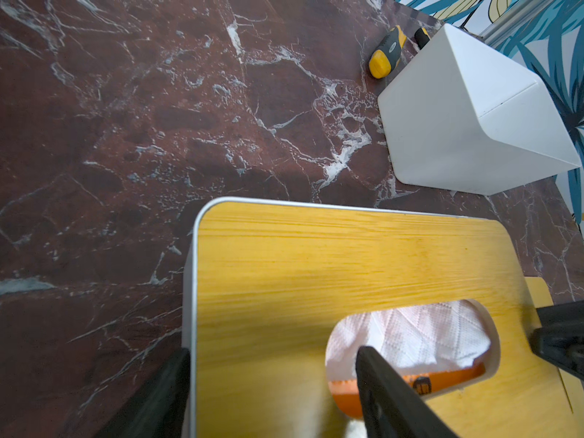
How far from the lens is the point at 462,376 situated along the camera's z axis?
131mm

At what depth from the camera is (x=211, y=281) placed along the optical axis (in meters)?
0.083

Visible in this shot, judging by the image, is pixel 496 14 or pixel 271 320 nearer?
pixel 271 320

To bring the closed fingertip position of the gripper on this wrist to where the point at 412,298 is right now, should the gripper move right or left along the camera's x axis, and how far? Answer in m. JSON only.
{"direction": "right", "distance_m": 0.065}

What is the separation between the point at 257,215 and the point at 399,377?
69 mm

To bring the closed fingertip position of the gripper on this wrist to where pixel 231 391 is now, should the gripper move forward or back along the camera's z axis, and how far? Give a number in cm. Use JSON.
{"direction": "back", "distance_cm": 1.9}

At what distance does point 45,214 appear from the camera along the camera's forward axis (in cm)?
13.9

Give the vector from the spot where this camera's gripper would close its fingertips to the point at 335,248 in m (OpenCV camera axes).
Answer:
(0.026, -0.038, 0.016)

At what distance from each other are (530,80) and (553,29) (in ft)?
1.286

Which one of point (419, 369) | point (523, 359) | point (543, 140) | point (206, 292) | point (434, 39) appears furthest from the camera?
point (543, 140)

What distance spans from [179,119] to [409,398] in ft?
0.713

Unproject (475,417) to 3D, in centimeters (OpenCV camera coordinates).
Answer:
(8.4, 8.6, 12.1)

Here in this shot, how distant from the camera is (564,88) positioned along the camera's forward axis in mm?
571

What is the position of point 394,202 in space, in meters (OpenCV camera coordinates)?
(0.116, -0.018, 0.293)

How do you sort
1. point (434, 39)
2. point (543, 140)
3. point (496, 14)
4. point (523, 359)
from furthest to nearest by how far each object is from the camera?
point (496, 14)
point (543, 140)
point (434, 39)
point (523, 359)

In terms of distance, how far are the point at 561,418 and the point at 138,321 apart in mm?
252

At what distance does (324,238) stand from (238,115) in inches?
6.52

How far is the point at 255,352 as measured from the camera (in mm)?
83

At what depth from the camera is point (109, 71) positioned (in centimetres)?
18.1

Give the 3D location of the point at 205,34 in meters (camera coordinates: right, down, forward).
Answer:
(-0.086, -0.171, 0.235)

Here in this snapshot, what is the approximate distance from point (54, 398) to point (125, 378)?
0.033 m

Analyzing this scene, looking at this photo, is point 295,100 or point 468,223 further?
point 295,100

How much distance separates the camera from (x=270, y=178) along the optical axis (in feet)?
0.732

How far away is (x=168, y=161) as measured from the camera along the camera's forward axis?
0.601 feet

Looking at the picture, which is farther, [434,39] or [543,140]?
[543,140]

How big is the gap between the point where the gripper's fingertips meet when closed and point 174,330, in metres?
0.093

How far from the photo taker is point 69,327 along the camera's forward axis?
13.0 centimetres
